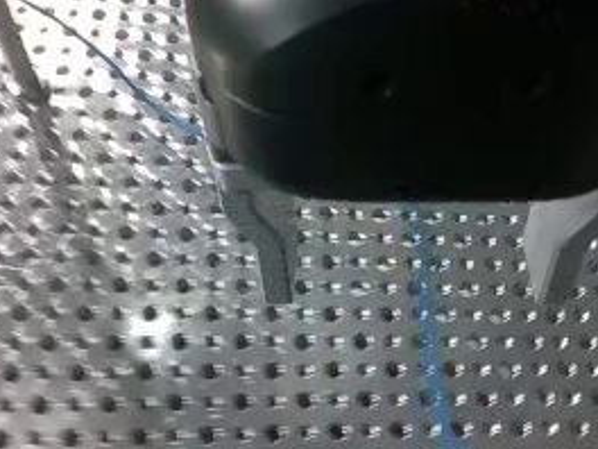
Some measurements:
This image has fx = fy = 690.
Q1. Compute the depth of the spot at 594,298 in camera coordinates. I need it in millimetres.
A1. 343 millimetres

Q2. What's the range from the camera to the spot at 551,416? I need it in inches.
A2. 12.3 inches

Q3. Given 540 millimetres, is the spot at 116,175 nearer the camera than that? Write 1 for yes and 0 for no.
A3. 1

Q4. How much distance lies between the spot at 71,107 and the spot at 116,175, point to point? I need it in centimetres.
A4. 5.0 centimetres

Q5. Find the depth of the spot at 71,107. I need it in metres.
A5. 0.384 metres

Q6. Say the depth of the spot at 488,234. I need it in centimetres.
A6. 35.8 centimetres

